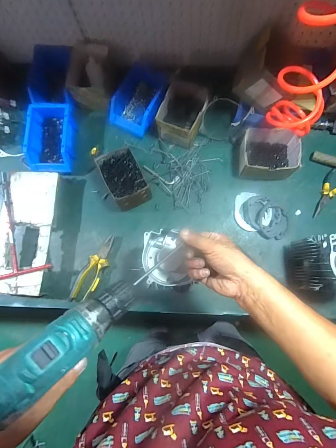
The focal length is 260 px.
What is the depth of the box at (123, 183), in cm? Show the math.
Opposite edges: (106, 153), (134, 208)
True size across the line of sight ≈ 16.9 cm
Size in the image = √((134 - 106)² + (208 - 153)²) = 62 px
Distance = focal length × true size / size in the image = 260 × 16.9 / 62 = 70.9 cm
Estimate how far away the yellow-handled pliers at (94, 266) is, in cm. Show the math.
Opposite edges: (111, 235), (75, 299)
True size across the line of sight ≈ 20.3 cm
Size in the image = √((111 - 75)² + (299 - 235)²) = 73 px
Distance = focal length × true size / size in the image = 260 × 20.3 / 73 = 72.3 cm
